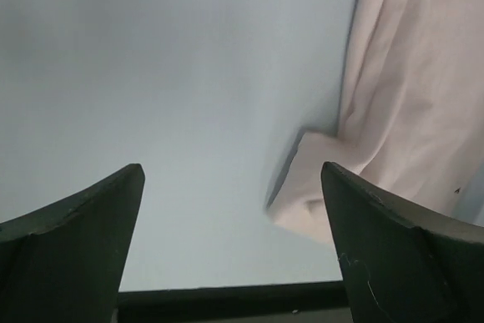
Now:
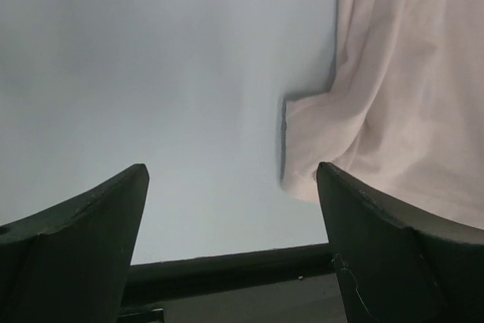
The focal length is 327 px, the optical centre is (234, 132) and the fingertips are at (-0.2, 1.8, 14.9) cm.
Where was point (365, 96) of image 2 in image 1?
[370, 149]
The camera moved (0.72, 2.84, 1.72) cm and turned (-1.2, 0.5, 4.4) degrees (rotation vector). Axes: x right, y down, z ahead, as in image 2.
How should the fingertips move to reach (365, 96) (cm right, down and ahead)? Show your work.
In image 1: (370, 149)
Lens distortion: small
Without the rotation = (370, 149) rotated by (1.2, -0.5, -4.4) degrees = (367, 132)
Shift in y = 132 - 96 = 36 px
Pixels from centre = 132 - 132 = 0 px
Depth = (focal length · move down - pixels from centre · move ahead) / shift = (327 · 2.84 - 0 · 1.72) / 36 = (928.68 - 0) / 36 = 928.68 / 36 = 25.8 cm
Right of the camera = (x - centre x) · depth / focal length = (365 - 234) · 25.8 / 327 = 10.3 cm
Down from the camera = (y - centre y) · depth / focal length = (96 - 132) · 25.8 / 327 = -2.8 cm
From the fingertips = (right, down, depth) - fingertips = (10.3, -2.8, 25.8) - (-0.2, 1.8, 14.9) = (10.5, -4.6, 10.9) cm
Would the fingertips close on that exact spot? no
